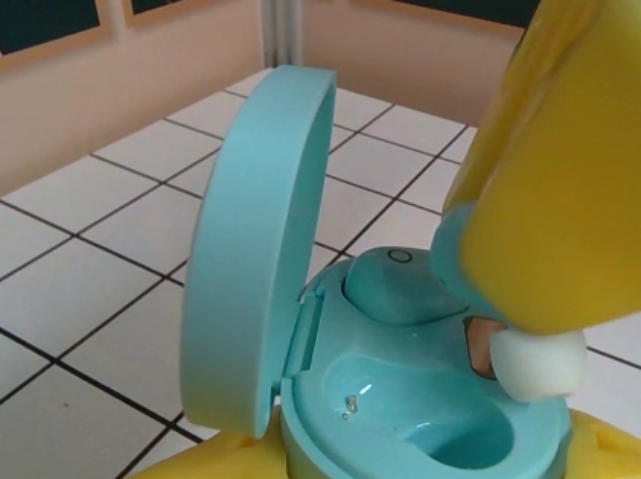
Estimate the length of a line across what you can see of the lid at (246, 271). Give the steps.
Real size ≈ 4.7 cm
Endpoints: (217, 426), (286, 67)
Apparent size = √((286 − 217)² + (426 − 67)²) = 366 px
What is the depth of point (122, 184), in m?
0.566
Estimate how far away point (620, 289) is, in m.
0.063
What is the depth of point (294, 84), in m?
0.078
